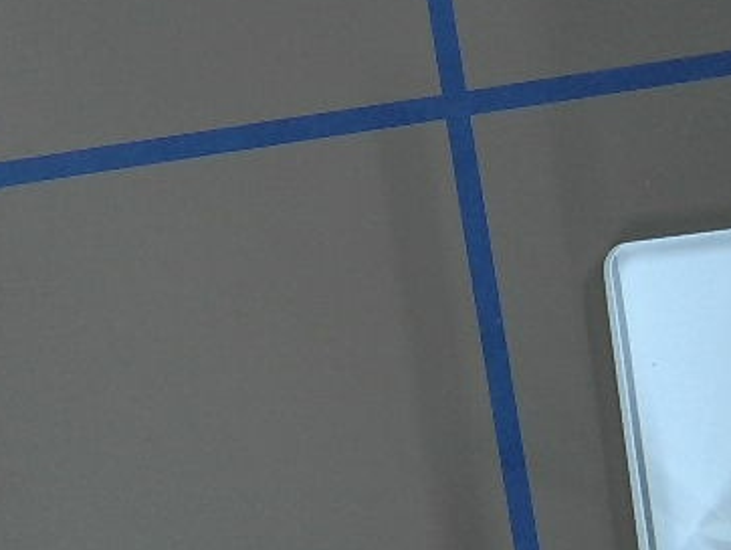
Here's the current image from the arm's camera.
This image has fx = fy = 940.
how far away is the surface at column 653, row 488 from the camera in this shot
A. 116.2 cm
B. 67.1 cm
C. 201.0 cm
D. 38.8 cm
D
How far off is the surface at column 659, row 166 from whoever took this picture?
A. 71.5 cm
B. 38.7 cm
B
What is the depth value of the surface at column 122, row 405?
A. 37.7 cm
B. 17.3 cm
A
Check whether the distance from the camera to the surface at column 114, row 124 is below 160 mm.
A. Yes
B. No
B
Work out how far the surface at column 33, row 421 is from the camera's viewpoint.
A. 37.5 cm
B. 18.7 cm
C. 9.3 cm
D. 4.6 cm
A
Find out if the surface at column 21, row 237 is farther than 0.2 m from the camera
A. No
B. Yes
B
